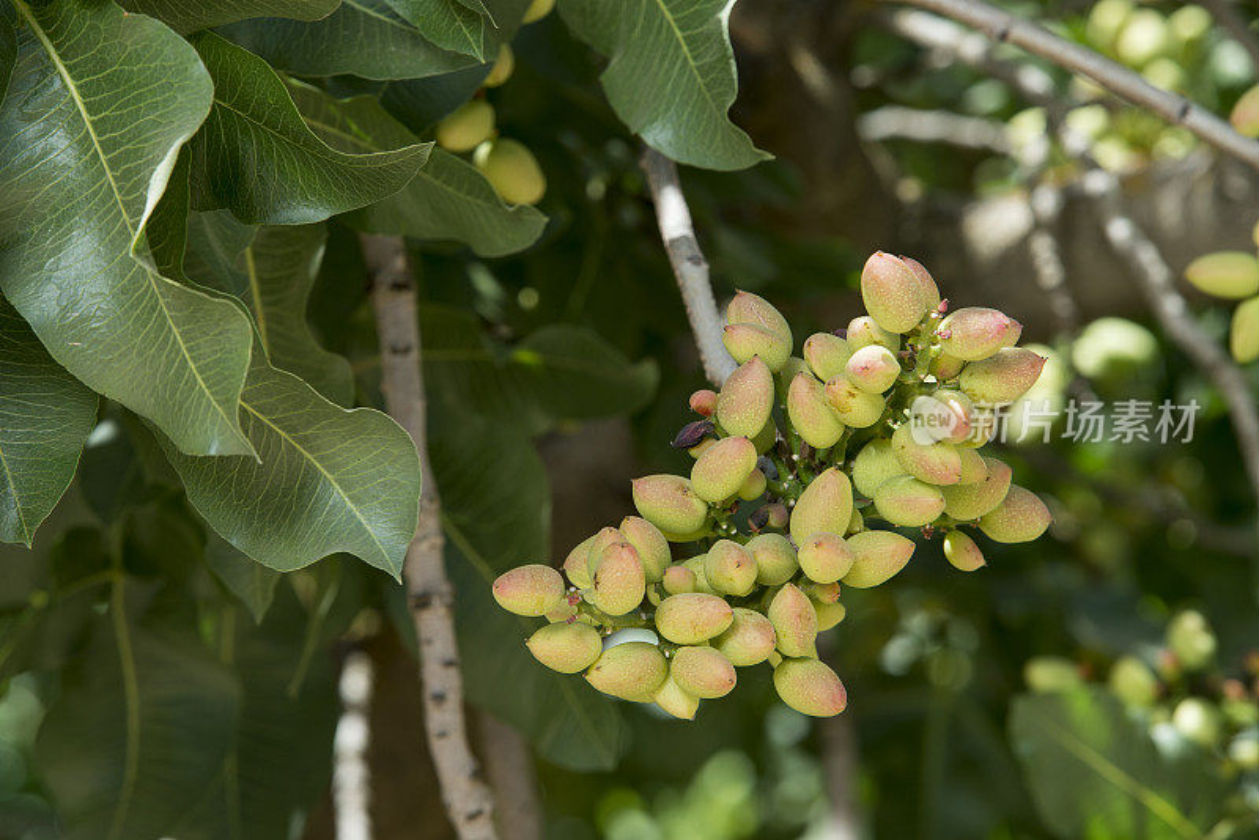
> Quick check: width of the dark green leaf @ (279, 150)?
0.053 m
> How distant is the glossy leaf @ (430, 192) from the dark green leaf @ (279, 150)?
0.069 m
> Please tell me the depth of the glossy leaf @ (430, 192) as seen from the camera.
0.521 m
> what length is the pistachio cluster @ (792, 499)
0.139 m
